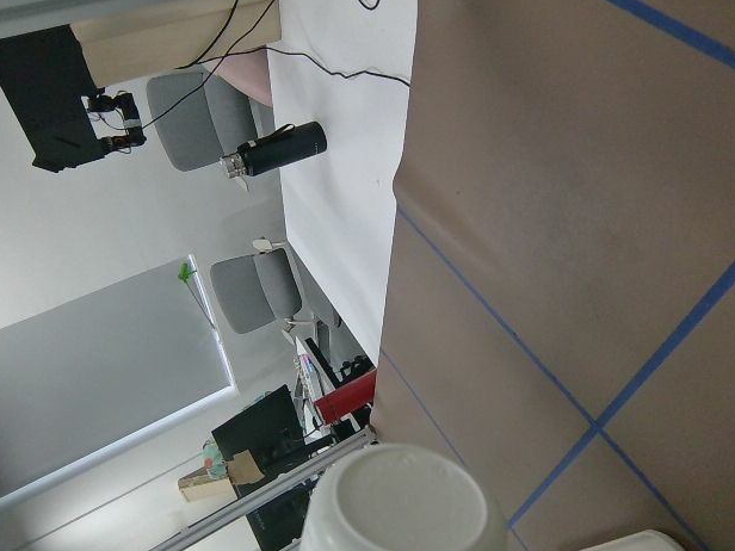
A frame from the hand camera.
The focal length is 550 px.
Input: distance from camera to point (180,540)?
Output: Along the camera's viewing axis, point (180,540) is 126 cm out.
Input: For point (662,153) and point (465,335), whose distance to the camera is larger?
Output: Of point (662,153) and point (465,335), the one farther from the camera is point (465,335).
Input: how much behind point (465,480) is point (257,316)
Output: From the viewpoint, point (257,316) is farther than point (465,480) by approximately 294 cm.
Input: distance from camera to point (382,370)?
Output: The range from the camera to point (382,370) is 118 cm.
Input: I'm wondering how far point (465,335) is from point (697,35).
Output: distance from point (697,35) to point (465,335) is roughly 51 cm
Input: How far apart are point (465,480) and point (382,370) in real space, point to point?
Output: Point (465,480) and point (382,370) sit about 98 cm from each other.
